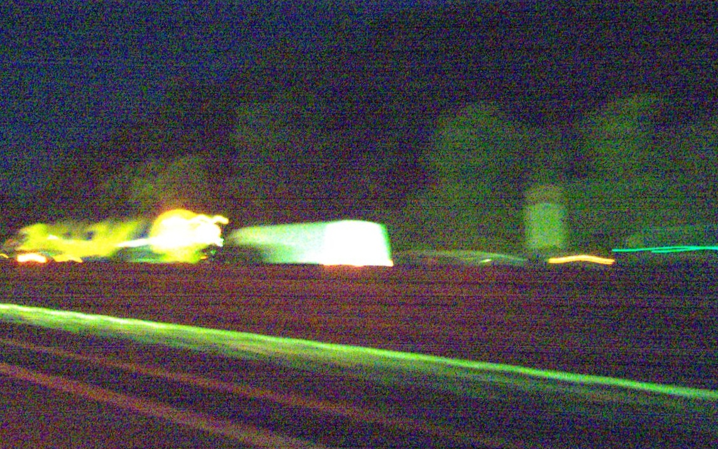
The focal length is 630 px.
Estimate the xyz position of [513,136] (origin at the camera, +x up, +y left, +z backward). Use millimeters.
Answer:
(4325, -7764, -32331)

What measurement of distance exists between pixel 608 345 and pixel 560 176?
28502 mm

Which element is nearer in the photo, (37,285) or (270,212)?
(37,285)

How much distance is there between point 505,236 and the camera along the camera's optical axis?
32.3m

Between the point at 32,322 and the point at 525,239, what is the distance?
2512 cm

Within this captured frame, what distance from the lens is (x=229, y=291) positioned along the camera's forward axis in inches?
279

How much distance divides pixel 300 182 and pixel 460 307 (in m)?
69.4

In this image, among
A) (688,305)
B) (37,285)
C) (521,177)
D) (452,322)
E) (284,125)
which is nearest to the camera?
(688,305)

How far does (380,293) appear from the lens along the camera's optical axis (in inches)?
226

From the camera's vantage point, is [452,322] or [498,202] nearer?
[452,322]

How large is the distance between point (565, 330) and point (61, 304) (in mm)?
7716

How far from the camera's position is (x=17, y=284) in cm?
1020

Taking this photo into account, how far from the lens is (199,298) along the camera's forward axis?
7.22 meters

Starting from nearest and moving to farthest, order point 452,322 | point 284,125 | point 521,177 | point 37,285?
point 452,322
point 37,285
point 521,177
point 284,125

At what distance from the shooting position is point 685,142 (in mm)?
28273

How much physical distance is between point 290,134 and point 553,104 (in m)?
27.3

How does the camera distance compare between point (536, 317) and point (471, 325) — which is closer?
point (536, 317)

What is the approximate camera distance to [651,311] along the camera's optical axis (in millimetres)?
4517

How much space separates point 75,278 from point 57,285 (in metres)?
0.57

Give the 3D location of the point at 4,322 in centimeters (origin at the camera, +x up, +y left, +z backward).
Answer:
(-178, 661, -1126)

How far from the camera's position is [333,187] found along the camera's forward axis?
2806 inches

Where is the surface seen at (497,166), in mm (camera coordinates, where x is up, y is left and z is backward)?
(2857, -7001, -32578)

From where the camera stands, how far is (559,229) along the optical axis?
30832 mm
